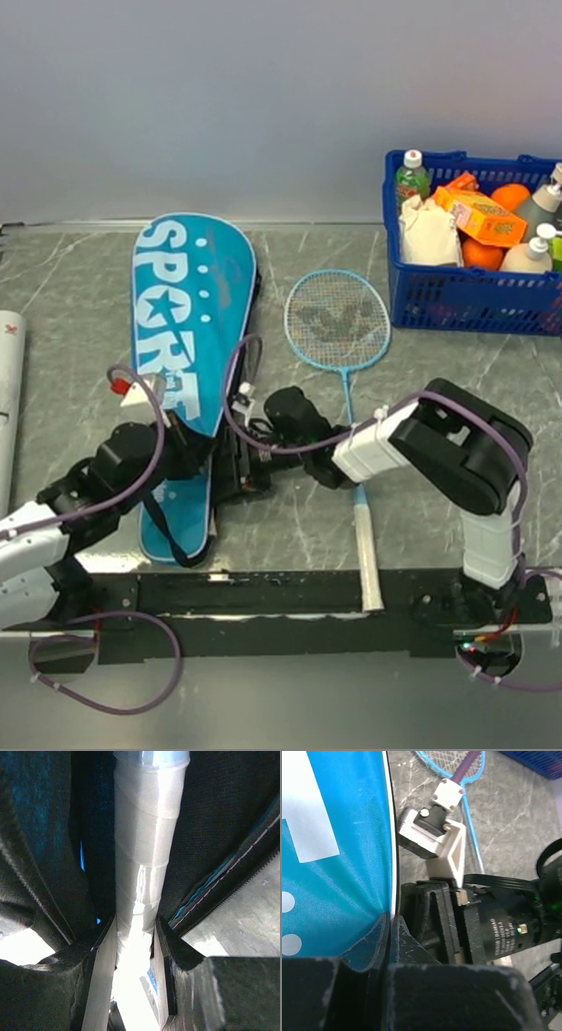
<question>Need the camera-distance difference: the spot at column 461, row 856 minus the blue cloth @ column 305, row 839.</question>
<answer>about 0.031 m</answer>
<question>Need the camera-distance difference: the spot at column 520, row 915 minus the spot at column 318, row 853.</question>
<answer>about 0.037 m</answer>
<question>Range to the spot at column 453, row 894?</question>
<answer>about 0.153 m</answer>
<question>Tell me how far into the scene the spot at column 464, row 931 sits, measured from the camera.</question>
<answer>about 0.156 m</answer>
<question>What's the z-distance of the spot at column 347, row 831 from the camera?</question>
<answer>about 0.147 m</answer>
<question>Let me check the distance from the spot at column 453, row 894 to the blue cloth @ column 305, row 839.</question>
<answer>about 0.102 m</answer>
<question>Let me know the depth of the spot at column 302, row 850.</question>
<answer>about 0.140 m</answer>
